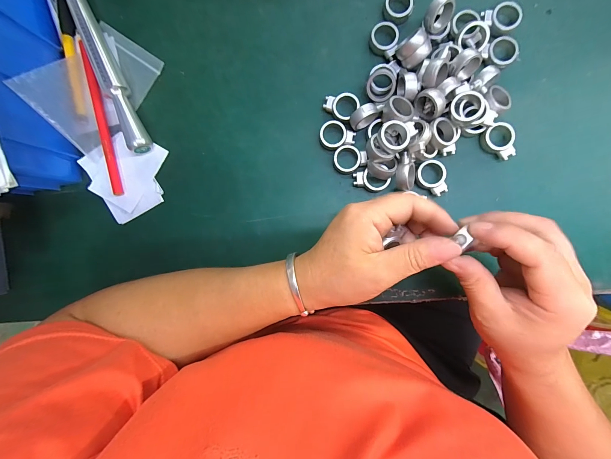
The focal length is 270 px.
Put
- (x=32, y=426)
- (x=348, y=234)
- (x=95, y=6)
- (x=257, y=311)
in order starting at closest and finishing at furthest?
(x=32, y=426), (x=348, y=234), (x=257, y=311), (x=95, y=6)

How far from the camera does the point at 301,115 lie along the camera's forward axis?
0.868 feet

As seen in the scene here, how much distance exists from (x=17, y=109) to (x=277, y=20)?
0.237m

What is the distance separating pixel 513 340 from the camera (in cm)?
18.3

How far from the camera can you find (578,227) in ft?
0.815

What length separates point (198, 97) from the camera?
27.0cm

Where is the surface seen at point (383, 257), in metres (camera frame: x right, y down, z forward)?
(0.053, 0.019, 0.180)

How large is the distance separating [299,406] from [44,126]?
1.032 feet

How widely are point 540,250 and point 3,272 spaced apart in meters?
0.472

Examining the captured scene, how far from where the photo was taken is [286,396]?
6.35 inches

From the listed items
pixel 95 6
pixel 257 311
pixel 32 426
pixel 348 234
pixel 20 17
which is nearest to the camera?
pixel 32 426

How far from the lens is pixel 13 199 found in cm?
26.7

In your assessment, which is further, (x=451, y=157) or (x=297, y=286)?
(x=451, y=157)

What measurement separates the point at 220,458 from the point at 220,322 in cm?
9.5

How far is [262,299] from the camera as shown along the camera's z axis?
20.0 cm

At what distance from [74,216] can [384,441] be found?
0.342 m

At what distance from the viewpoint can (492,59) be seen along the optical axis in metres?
0.242

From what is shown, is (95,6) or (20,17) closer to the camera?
(20,17)

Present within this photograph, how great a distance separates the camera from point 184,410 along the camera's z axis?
0.481 feet

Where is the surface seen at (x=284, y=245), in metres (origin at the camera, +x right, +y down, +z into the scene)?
(-0.021, 0.015, 0.263)

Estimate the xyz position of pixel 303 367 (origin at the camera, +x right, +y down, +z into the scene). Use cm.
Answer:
(-0.1, 9.6, 18.6)

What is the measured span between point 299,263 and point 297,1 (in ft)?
0.835
